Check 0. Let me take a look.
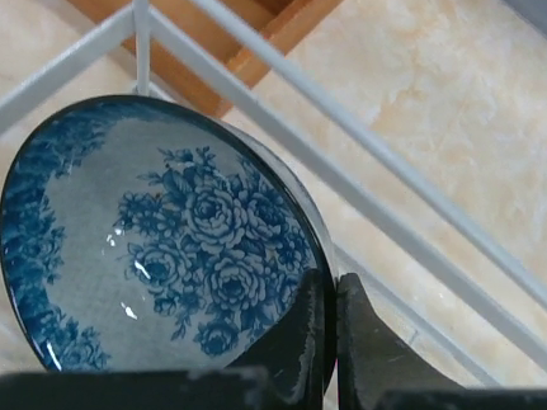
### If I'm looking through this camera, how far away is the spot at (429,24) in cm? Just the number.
34.4

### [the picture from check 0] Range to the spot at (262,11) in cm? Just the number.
31.2

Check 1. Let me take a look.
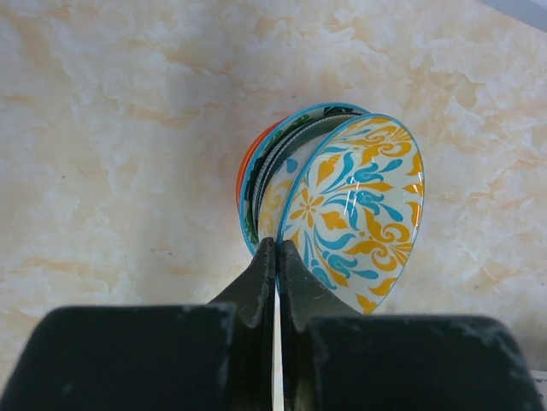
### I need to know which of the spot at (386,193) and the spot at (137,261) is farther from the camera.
spot at (137,261)

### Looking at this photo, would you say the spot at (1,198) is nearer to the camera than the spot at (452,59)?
yes

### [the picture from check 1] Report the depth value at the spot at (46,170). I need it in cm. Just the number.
26.3

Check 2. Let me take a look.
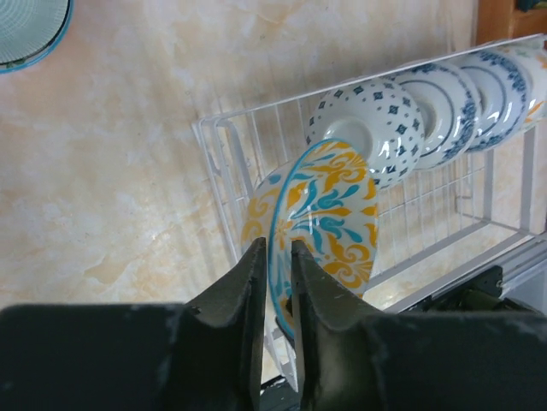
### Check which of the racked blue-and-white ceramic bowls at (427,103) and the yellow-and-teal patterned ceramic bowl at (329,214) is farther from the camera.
racked blue-and-white ceramic bowls

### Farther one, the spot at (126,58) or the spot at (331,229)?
spot at (126,58)

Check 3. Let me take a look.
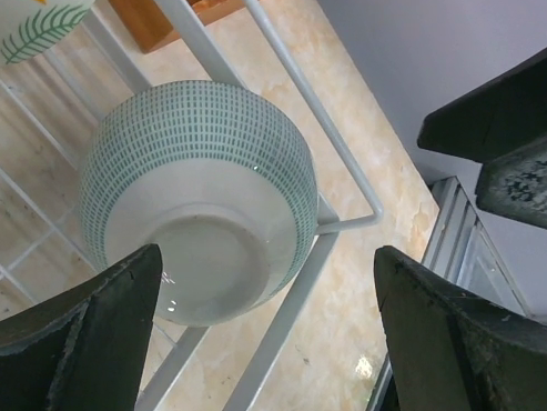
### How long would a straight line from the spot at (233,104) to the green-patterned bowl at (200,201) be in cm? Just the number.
4.3

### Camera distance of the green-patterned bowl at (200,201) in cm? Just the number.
15.1

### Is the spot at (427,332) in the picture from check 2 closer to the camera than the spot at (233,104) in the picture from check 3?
yes

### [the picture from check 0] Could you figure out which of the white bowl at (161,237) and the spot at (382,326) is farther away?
white bowl at (161,237)

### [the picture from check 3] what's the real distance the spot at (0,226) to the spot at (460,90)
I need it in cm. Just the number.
47.8

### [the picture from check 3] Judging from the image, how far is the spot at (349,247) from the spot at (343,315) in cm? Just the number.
6.3

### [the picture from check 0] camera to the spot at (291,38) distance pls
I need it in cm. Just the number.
28.9

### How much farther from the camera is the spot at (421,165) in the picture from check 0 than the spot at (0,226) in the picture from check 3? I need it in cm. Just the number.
9.6

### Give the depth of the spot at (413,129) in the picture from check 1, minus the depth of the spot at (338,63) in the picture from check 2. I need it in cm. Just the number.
-8.5

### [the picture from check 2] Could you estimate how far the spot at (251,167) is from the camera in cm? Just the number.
38.6

